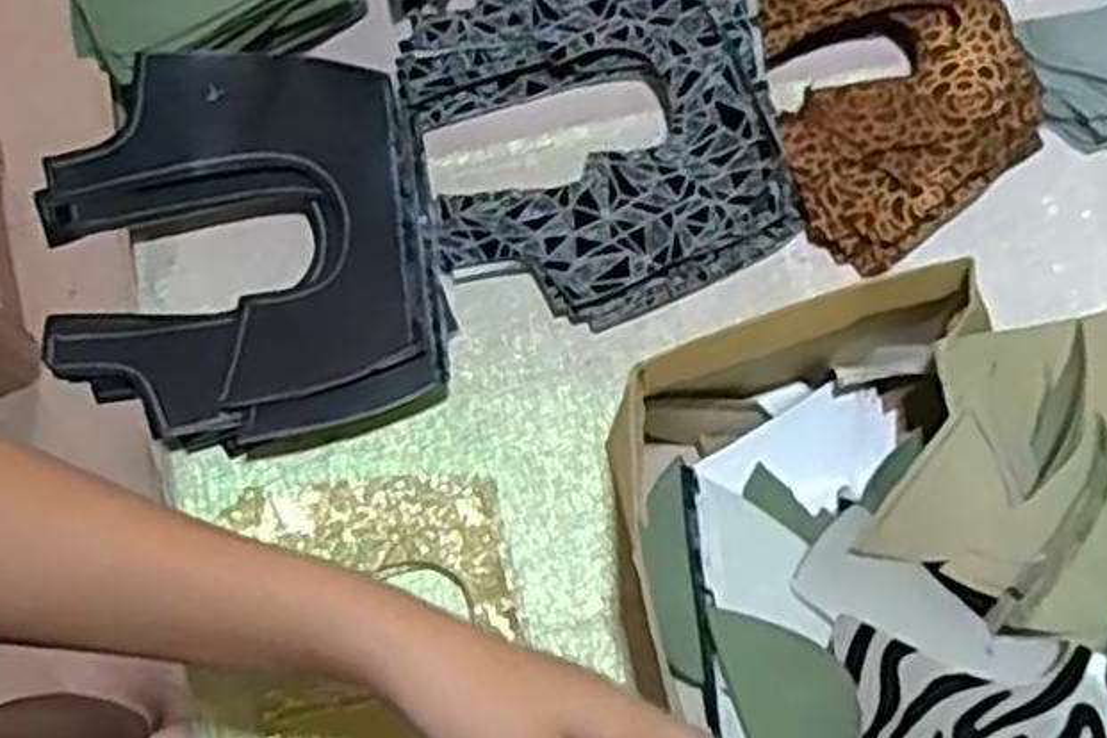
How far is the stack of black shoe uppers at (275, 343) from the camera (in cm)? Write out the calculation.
Endpoints: (44, 324), (451, 321)
Physical span ≈ 20.2 cm
Apparent span = √((451 - 44)² + (324 - 321)²) = 407 px
Focal length ≈ 1170 px
Depth = focal length · physical span / apparent span = 1170 · 20.2 / 407 = 58.1 cm
